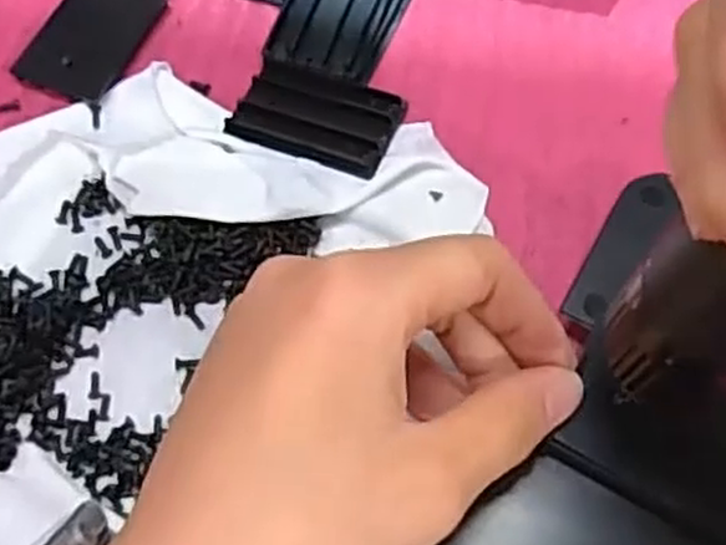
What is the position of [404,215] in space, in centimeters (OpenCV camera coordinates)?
(1.3, -2.0, 30.1)

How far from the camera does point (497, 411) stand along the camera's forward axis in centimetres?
22.3

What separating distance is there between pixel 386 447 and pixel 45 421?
0.13 metres

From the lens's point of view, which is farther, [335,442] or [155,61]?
[155,61]

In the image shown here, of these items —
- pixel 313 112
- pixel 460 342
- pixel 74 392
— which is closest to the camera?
pixel 460 342

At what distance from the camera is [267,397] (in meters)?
0.20

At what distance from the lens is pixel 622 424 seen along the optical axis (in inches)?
9.73

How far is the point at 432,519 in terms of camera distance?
0.677 feet

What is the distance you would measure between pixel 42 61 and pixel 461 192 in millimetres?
158

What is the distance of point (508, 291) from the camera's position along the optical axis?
0.771 feet

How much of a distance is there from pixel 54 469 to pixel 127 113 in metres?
0.12

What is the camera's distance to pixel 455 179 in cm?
30.4

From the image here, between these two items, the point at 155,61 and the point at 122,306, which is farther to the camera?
the point at 155,61

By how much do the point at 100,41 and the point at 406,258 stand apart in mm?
177

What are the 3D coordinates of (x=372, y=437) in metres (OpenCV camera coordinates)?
(0.002, 0.034, 0.201)

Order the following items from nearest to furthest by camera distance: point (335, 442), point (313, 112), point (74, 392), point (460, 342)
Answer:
point (335, 442) < point (460, 342) < point (74, 392) < point (313, 112)

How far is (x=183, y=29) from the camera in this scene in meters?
0.34

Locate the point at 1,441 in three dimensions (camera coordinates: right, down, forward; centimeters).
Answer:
(-10.4, 4.7, 27.9)

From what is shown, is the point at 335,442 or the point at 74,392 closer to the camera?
the point at 335,442

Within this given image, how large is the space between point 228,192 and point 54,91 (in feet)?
0.28

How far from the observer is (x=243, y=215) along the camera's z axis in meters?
0.29

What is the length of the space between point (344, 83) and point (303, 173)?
0.145 feet

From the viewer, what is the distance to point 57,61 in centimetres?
32.8
